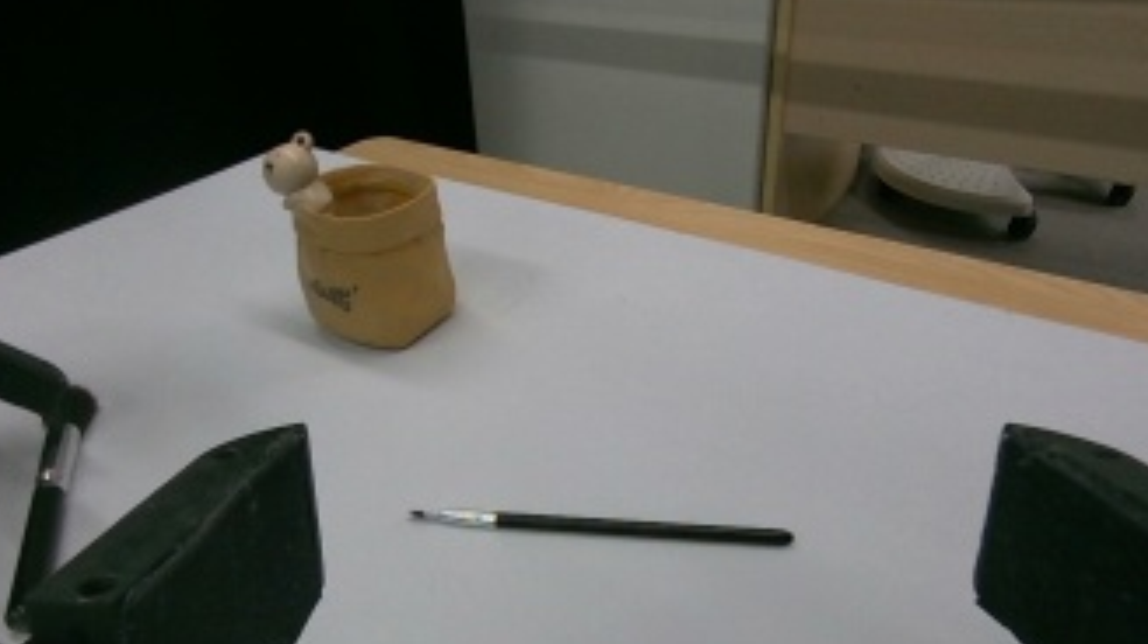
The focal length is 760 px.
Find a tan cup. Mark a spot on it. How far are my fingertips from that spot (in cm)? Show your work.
Where the fingertips would meet: at (639, 453), depth ~ 11.2 cm
Tan cup: at (372, 250), depth ~ 37.5 cm
Forward = object depth - fingertip depth = 37.5 - 11.2 = 26.3 cm
Right of the fingertips ~ -11.1 cm
Down from the fingertips ~ -8.5 cm
Distance = sqrt(forward**2 + right**2 + down**2) = sqrt(26.3**2 + (-11.1)**2 + (-8.5)**2) = 29.8 cm
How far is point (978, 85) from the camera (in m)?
1.28
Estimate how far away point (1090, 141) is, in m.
1.23
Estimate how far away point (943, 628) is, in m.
0.25
